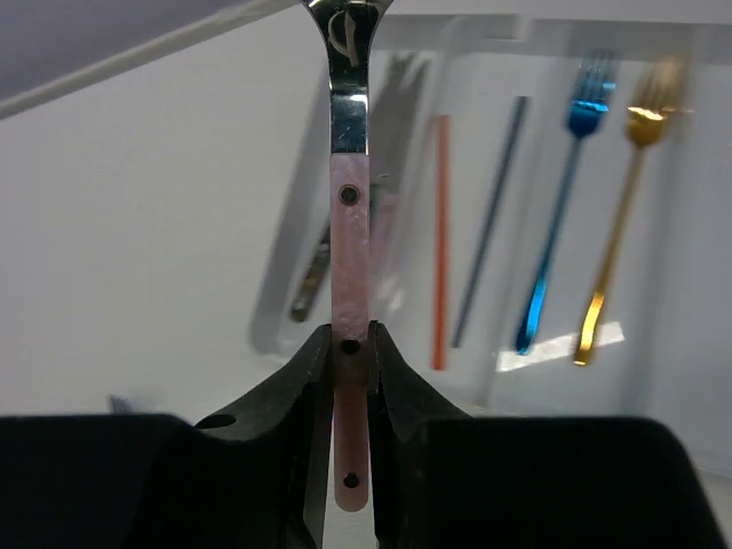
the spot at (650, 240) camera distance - 11.1 inches.
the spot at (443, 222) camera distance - 12.6 inches.
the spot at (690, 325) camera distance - 10.4 inches.
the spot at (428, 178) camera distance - 13.0 inches.
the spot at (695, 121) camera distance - 11.5 inches.
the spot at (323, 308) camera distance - 12.9 inches.
